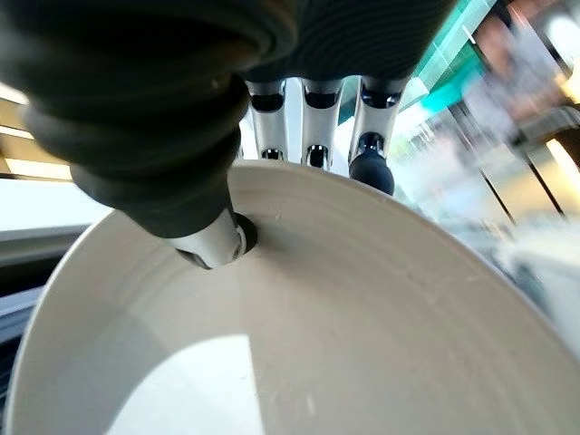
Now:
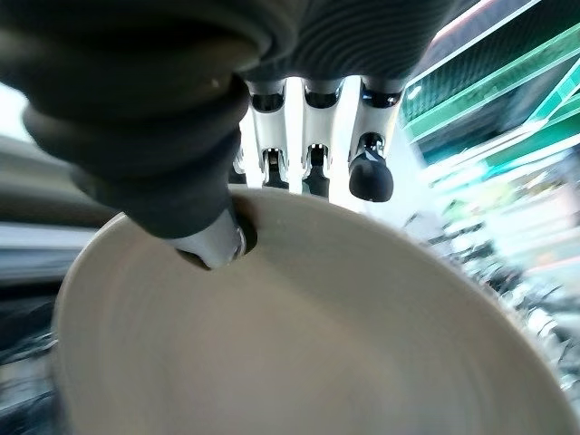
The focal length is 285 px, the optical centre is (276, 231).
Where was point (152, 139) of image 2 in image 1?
on the gripper
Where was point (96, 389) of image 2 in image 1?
out of view
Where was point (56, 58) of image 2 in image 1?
on the gripper
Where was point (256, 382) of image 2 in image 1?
out of view
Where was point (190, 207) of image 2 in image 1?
on the gripper
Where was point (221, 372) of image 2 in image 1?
out of view
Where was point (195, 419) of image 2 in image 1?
out of view
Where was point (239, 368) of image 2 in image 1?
out of view
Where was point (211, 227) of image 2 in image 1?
on the gripper
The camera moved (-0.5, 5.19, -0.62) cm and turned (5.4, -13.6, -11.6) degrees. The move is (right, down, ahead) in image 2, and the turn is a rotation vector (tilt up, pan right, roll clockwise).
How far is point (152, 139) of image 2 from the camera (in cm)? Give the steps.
Match in image 1: it moves with the camera, so can't triangulate
Depth ≈ 5.2 cm
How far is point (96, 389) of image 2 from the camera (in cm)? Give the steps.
Match in image 1: out of view, so can't triangulate
Depth ≈ 13.5 cm
